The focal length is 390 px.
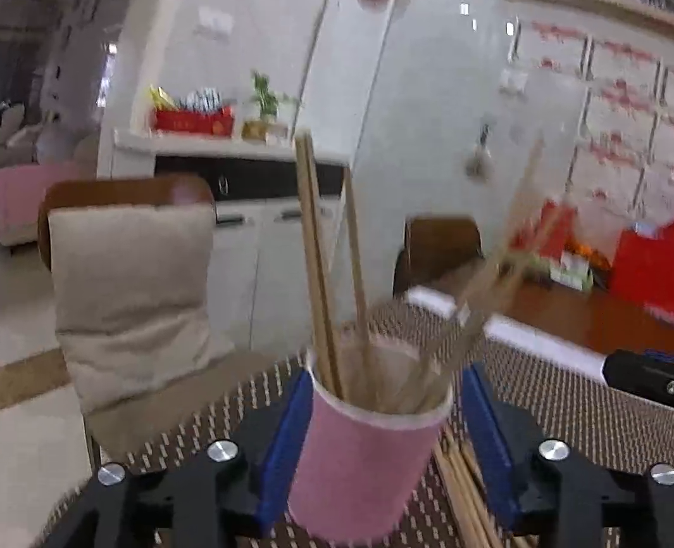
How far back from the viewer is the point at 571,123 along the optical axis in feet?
3.57

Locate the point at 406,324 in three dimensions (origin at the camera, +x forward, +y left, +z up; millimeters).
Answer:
(520, -94, -68)

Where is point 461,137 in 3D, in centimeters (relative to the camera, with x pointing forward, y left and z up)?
(132.7, -44.7, 50.6)

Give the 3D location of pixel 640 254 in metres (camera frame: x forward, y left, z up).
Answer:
(0.902, -0.892, 0.062)

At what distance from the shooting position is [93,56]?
2.52 meters

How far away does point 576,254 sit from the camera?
3.478 ft

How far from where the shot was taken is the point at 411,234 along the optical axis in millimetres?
854

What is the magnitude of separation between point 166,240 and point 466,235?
800 millimetres

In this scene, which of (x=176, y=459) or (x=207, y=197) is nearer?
(x=176, y=459)

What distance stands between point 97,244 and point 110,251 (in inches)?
1.29

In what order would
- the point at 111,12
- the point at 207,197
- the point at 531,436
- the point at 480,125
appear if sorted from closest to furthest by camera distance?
the point at 531,436, the point at 207,197, the point at 480,125, the point at 111,12

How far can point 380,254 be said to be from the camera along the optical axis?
1.60 m

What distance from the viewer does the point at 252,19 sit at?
49.32 inches

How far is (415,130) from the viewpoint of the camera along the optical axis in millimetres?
1424

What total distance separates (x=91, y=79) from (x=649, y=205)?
382.2 cm

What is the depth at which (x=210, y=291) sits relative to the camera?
1.21 meters

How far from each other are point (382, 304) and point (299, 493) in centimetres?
37.5

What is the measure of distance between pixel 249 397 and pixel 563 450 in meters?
0.29

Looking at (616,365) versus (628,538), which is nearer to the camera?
(628,538)

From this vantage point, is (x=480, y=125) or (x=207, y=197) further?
(x=480, y=125)

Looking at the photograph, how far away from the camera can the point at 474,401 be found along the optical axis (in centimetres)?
9.7

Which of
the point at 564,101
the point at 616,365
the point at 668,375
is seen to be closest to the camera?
the point at 668,375

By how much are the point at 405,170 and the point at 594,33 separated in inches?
36.39
